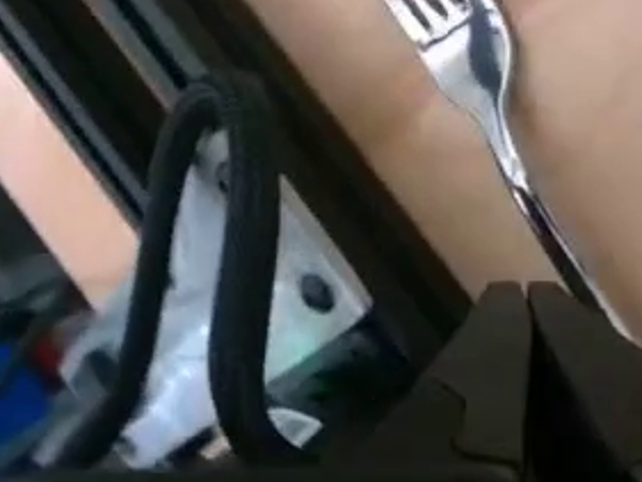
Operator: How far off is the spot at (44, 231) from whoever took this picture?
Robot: 328 millimetres
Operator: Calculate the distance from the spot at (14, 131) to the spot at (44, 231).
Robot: 47 millimetres
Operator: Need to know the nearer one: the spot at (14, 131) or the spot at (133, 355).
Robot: the spot at (133, 355)
